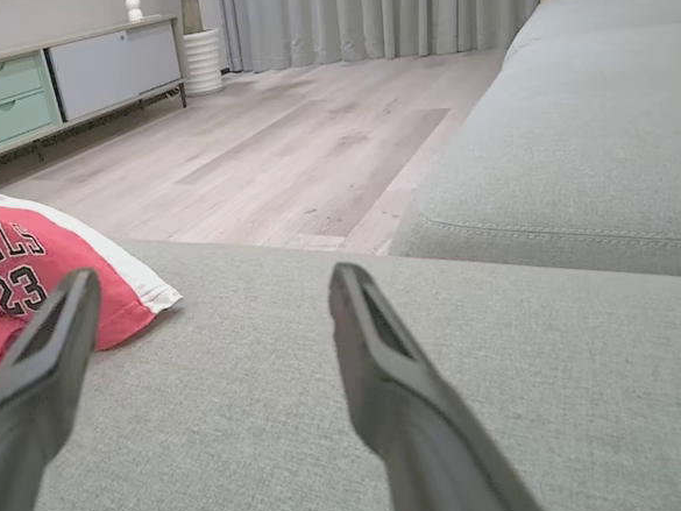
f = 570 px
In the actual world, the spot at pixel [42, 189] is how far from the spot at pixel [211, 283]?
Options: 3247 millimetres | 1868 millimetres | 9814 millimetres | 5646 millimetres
1868 millimetres
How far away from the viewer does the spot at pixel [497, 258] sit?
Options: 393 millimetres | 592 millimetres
592 millimetres
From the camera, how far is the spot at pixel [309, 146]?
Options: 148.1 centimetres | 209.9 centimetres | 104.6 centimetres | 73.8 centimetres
209.9 centimetres
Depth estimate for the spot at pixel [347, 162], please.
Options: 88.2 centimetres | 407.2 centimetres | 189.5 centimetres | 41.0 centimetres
189.5 centimetres
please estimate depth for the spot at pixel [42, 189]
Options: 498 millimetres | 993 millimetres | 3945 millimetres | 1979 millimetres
1979 millimetres
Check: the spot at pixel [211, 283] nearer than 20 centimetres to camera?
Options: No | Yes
No
